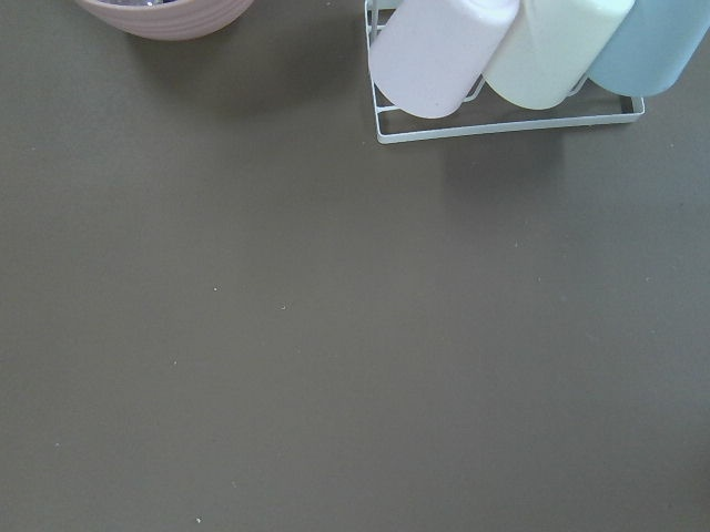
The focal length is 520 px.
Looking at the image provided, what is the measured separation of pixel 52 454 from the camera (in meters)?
0.400

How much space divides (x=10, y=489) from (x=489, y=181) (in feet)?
1.492

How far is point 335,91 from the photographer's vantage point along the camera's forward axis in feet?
1.491

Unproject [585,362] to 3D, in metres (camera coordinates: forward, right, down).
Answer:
(0.412, 0.183, 0.075)

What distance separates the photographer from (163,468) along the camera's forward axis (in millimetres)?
398

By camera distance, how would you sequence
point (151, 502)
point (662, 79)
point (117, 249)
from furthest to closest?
point (117, 249) > point (151, 502) > point (662, 79)

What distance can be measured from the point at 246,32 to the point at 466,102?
0.679 feet

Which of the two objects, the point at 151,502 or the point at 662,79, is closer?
the point at 662,79

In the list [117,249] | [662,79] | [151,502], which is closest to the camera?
[662,79]

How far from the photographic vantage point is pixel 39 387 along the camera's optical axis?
40.9 centimetres

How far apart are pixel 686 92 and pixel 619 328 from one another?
0.222 metres

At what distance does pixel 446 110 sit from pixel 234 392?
26.6 centimetres

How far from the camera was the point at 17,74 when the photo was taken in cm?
45.8

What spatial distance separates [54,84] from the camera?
1.496ft

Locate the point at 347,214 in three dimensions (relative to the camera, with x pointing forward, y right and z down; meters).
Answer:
(0.434, -0.007, -0.046)

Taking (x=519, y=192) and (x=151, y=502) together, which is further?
(x=519, y=192)

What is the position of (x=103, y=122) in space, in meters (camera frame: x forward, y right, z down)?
(0.449, -0.220, -0.128)

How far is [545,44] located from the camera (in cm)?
31.7

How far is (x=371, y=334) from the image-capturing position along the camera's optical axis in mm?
416

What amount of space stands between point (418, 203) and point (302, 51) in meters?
0.174

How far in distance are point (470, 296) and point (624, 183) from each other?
166 millimetres

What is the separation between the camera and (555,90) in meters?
0.345

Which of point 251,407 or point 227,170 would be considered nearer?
point 251,407
